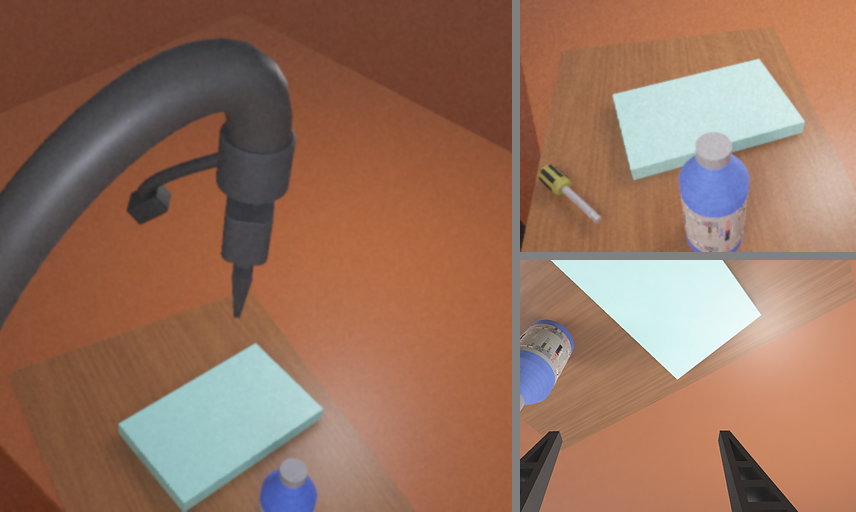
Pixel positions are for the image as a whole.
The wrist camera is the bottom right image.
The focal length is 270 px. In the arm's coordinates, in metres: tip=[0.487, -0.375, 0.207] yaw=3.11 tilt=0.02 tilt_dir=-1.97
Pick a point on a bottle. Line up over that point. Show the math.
Bottle: at (530, 368)
Where the gripper would land: (651, 289)
Error right in the image ≈ -0.128 m
Error up in the image ≈ -0.057 m
Image right, in the arm's axes = (cos(yaw), sin(yaw)) = (cos(3.11), sin(3.11)) = (-1.000, 0.032)
Image up, in the arm's axes = (-sin(yaw), cos(yaw)) = (-0.032, -1.000)
Move = error right × image right + error up × image up = -0.128 × (-1.000, 0.032) + (-0.057) × (-0.032, -1.000) = (0.130, 0.053) m
Goal = tip + move = (0.487, -0.375) + (0.130, 0.053) = (0.617, -0.322) m
Distance to move = √(0.130² + 0.053²) = 0.140 m
Lined up before moving (within 0.02 m)? 0.140 ≥ 0.02, so no
